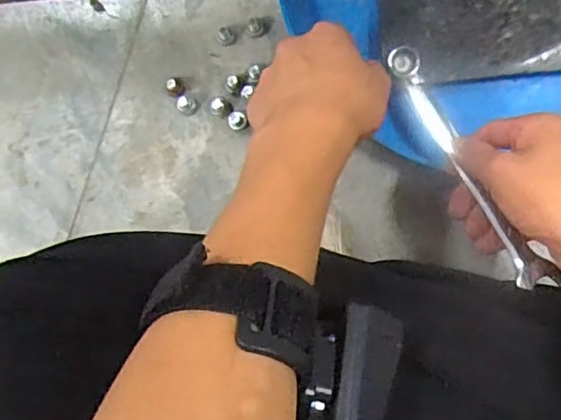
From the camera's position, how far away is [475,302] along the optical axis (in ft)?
1.061

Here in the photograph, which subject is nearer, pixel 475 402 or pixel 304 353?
pixel 304 353

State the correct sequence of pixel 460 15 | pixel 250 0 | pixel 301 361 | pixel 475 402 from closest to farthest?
pixel 301 361 → pixel 475 402 → pixel 460 15 → pixel 250 0

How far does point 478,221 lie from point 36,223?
32.0 cm

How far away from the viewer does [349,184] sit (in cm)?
44.0

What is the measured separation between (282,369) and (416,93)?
254 mm

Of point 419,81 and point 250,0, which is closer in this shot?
point 419,81

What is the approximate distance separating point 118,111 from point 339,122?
23.5cm

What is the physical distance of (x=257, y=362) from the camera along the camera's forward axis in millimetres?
202

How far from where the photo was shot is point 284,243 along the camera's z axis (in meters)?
0.234

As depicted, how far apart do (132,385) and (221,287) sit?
0.045 meters

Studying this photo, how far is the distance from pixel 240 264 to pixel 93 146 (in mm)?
279

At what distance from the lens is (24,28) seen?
1.528 ft

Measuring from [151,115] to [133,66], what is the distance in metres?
0.041

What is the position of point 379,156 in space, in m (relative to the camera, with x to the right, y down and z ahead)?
(0.072, -0.039, 0.441)

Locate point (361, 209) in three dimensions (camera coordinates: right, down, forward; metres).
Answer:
(0.059, -0.001, 0.437)

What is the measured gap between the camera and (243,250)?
0.226 meters

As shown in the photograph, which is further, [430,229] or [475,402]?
[430,229]

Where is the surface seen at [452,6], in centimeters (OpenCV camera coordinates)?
(11.4, -13.5, 40.0)

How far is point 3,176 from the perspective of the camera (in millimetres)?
462

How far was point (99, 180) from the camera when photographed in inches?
18.02

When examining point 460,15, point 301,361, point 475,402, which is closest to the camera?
point 301,361

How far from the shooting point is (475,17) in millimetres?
402
